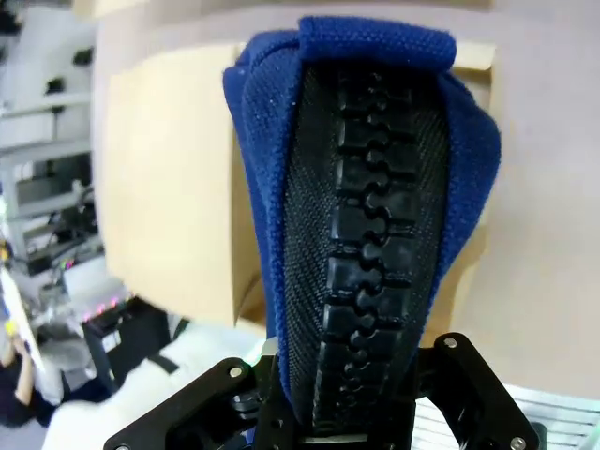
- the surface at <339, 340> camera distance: 65 mm
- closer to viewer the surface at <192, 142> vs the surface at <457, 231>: the surface at <457, 231>
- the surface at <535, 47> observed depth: 197 mm
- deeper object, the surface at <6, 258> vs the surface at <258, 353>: the surface at <6, 258>
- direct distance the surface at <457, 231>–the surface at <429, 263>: 9 mm
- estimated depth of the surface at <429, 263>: 62 mm
